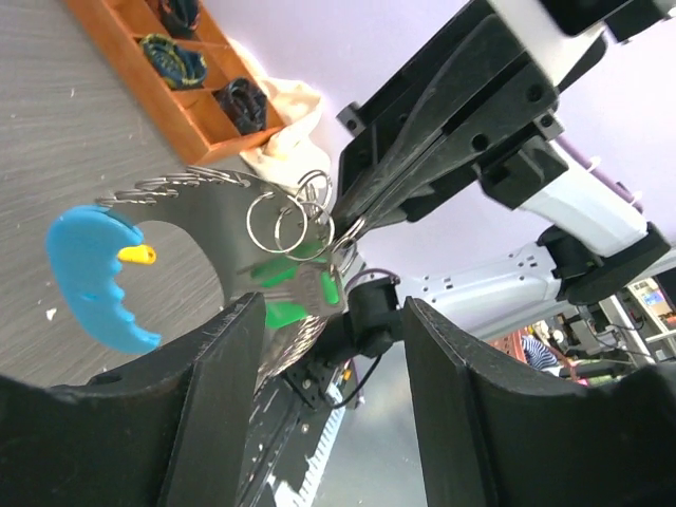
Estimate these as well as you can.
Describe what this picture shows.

Dark gripper fingers are in the foreground above a grey tabletop with a blue curved handle, metal rings, something bright green and a divided tray, while black and white robot arms reach in from the right.

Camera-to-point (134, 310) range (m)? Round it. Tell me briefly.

Point (134, 310) sits about 0.40 metres away.

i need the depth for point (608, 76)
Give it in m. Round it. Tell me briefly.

The depth is 0.65 metres.

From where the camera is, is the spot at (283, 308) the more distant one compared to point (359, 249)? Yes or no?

no

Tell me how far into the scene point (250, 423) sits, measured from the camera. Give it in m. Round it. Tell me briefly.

0.45 metres or so.

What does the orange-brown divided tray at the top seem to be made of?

Wood, by the look of it

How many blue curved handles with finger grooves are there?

Just one

